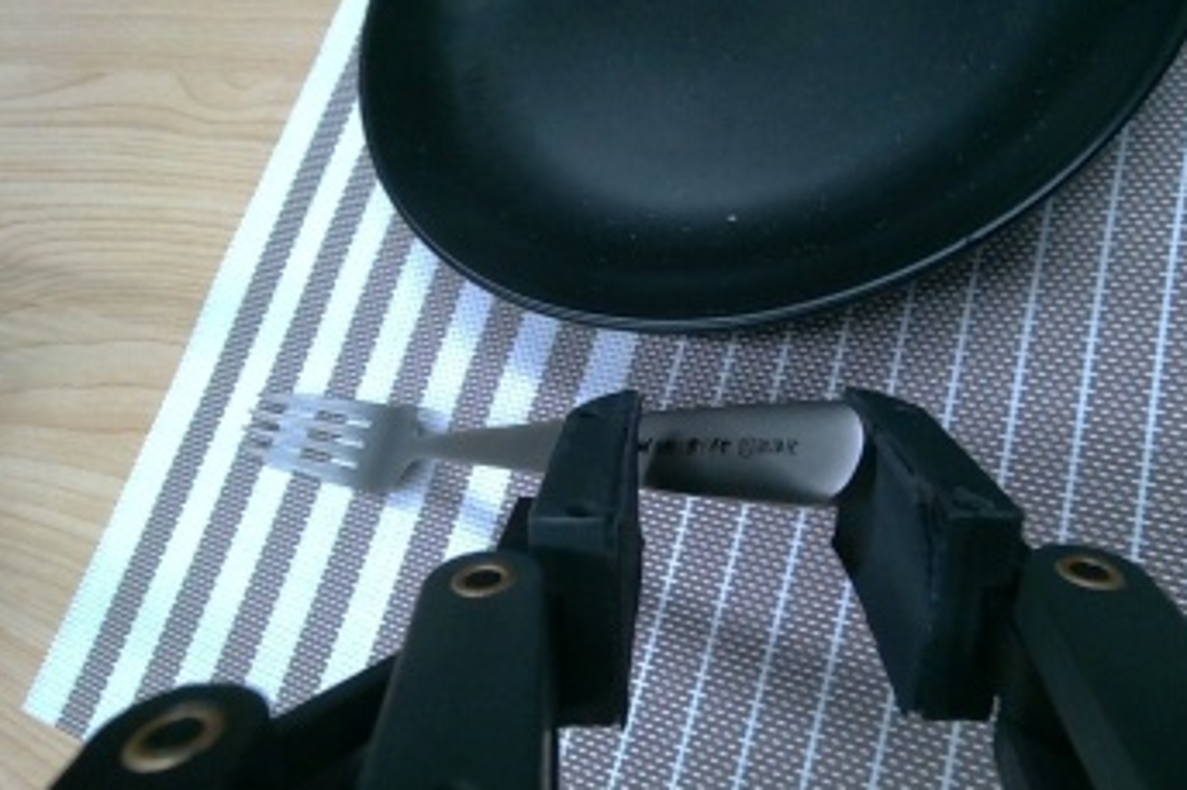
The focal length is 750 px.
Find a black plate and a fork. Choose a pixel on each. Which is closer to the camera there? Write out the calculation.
Black plate: at (688, 160), depth ≈ 19.3 cm
Fork: at (774, 453), depth ≈ 9.8 cm
Compare the depths: 9.8 < 19.3
Closer to the camera: fork
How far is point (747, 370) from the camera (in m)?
0.178
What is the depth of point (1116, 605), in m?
0.065
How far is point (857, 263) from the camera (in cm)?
15.4
